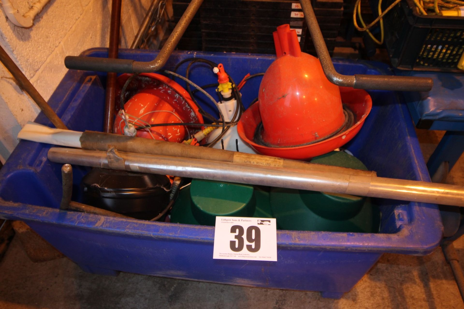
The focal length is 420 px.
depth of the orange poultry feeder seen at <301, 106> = 107.1 centimeters.
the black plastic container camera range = 106.8 centimeters.
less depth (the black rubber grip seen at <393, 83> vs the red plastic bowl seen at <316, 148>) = The black rubber grip.
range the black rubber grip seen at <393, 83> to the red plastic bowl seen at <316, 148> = 26.7 centimeters.
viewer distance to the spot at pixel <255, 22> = 158.0 centimeters.
